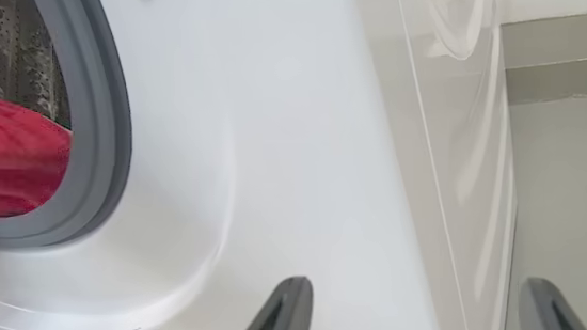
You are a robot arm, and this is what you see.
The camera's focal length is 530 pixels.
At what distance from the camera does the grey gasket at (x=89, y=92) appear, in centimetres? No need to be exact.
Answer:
About 29 centimetres from the camera.
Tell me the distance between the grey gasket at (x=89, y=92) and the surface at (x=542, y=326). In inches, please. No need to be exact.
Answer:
Estimated: 10 inches.
